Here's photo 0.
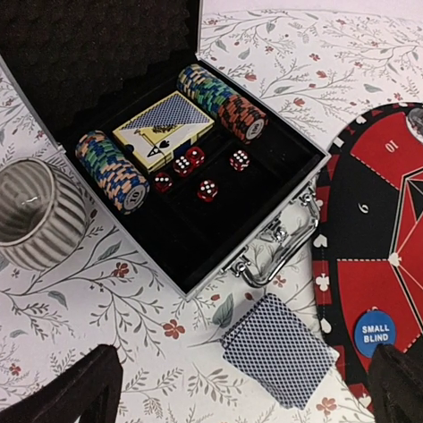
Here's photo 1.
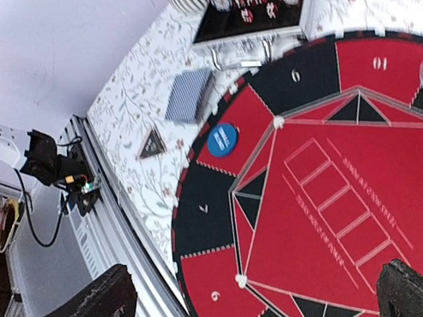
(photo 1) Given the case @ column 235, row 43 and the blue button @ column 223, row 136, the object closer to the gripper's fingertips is the blue button.
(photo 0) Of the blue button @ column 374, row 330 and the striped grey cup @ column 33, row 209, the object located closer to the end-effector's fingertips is the blue button.
